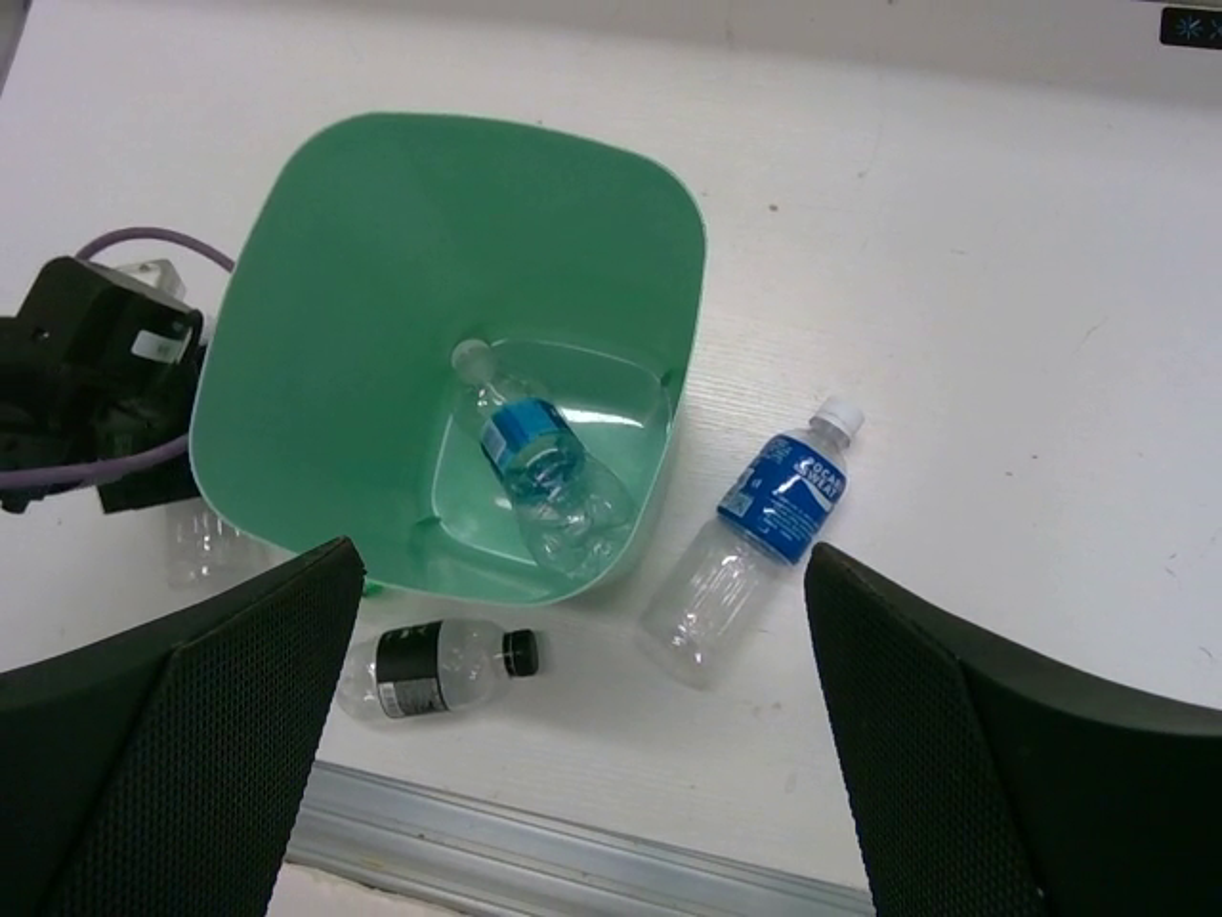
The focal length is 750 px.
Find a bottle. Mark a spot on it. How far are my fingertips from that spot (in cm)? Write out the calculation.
Where the fingertips would meet: at (579, 553), depth ≈ 14.9 cm
Bottle: at (774, 511), depth ≈ 48.4 cm
Forward = object depth − fingertip depth = 48.4 − 14.9 = 33.5 cm
Right of the fingertips ≈ 11.2 cm
Down from the fingertips ≈ 1.0 cm
Distance = √(forward² + right² + down²) = √(33.5² + 11.2² + 1.0²) = 35.3 cm
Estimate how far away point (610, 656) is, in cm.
54.0
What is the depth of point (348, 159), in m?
0.36
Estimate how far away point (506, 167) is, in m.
0.38
